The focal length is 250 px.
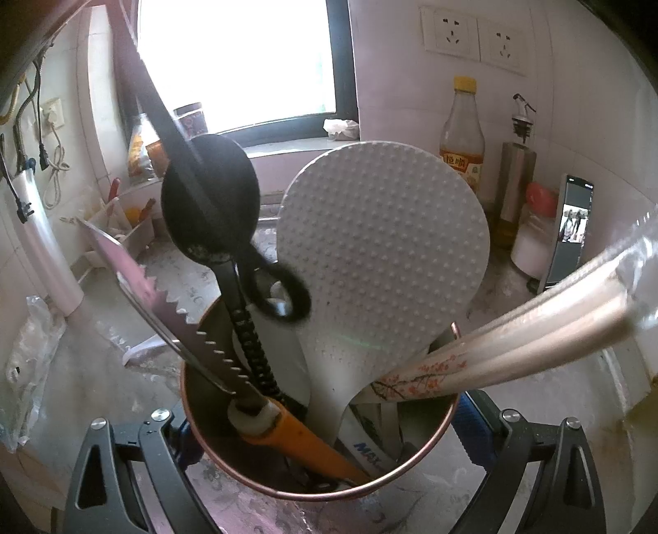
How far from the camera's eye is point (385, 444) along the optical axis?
12.5 cm

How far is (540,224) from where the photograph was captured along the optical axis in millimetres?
242

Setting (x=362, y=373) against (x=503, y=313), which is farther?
(x=503, y=313)

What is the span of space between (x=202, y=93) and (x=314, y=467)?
27.91 inches

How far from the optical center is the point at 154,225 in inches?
18.41

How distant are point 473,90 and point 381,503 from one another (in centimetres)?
44.8

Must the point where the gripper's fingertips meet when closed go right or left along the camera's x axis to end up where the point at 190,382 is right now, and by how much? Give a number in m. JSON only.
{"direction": "left", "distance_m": 0.045}

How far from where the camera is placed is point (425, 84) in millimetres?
266

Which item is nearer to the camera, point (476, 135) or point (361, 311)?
point (361, 311)

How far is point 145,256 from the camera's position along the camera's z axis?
42.1cm

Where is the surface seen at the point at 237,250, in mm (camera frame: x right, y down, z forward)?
(-34, -13, 87)

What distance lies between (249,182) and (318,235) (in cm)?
3.1

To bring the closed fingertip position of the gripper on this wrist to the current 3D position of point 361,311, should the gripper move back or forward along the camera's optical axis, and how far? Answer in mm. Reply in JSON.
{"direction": "back", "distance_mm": 45}

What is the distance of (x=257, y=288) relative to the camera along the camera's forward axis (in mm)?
96

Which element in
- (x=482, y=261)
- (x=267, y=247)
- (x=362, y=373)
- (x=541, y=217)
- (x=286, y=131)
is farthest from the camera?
(x=286, y=131)

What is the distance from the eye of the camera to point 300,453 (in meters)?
0.09

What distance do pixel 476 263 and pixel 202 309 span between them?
12.22 inches

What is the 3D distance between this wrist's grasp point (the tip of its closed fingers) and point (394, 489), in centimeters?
12.0

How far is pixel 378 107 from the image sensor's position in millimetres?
307

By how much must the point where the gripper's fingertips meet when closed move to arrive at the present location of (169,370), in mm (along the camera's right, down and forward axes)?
(-179, 54, 98)

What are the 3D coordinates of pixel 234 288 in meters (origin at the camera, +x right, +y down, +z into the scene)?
(-0.037, 0.000, 0.092)

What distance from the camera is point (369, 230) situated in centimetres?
7.7

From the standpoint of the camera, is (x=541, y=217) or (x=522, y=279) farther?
(x=522, y=279)

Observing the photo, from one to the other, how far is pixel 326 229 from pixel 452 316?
49 mm

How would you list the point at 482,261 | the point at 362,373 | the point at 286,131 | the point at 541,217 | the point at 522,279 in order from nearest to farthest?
the point at 482,261 → the point at 362,373 → the point at 541,217 → the point at 522,279 → the point at 286,131

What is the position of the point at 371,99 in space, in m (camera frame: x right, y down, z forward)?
(0.057, -0.279, 0.299)

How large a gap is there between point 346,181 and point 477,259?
0.155 feet
